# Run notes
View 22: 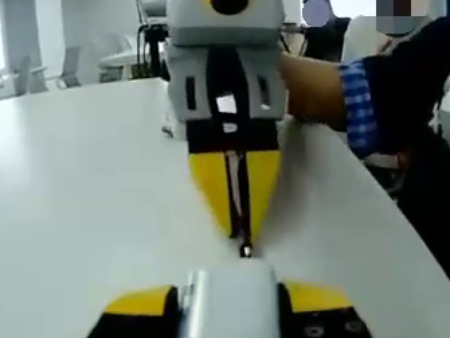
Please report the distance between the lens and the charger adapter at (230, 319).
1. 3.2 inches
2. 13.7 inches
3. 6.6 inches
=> 1
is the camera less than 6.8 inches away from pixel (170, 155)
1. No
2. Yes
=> 1
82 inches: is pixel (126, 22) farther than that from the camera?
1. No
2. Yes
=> 2
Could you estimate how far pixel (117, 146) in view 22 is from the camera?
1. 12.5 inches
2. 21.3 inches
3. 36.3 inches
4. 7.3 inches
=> 1
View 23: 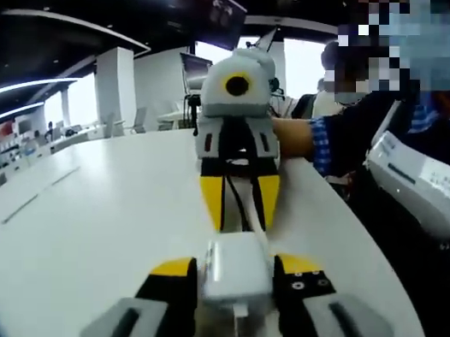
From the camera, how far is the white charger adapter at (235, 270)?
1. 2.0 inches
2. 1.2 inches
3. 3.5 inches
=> 3
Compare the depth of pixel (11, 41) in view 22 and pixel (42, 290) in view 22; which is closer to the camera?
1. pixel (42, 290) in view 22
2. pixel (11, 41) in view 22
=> 1
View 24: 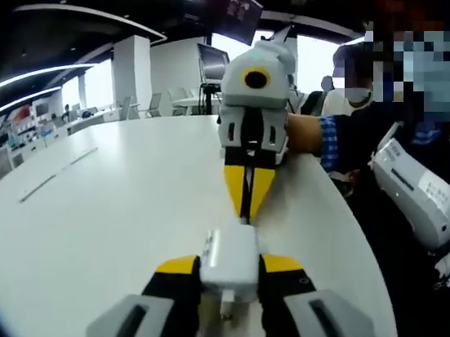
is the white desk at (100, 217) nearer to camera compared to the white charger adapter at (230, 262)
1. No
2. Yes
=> 1
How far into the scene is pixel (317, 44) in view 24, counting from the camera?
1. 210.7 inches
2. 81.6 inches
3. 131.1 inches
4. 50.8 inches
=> 3
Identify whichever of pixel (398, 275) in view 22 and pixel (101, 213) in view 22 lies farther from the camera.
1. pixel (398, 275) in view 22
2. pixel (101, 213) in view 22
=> 2
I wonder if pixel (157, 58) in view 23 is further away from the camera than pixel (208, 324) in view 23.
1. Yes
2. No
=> 1
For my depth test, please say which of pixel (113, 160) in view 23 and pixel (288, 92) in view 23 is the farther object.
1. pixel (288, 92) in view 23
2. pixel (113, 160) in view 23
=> 1
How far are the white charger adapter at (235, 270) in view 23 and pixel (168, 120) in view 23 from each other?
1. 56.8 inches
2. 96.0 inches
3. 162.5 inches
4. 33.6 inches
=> 2
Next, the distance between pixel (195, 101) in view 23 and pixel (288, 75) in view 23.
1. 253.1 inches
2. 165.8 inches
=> 2
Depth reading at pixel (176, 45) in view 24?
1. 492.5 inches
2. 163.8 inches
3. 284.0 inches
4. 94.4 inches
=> 2
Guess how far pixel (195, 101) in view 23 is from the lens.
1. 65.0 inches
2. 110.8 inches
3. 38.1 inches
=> 3
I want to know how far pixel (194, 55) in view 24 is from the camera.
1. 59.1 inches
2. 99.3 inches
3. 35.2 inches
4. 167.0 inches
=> 4
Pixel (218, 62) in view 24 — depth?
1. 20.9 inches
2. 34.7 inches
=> 2
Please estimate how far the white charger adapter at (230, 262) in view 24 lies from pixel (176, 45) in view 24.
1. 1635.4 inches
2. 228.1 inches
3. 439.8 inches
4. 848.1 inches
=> 2
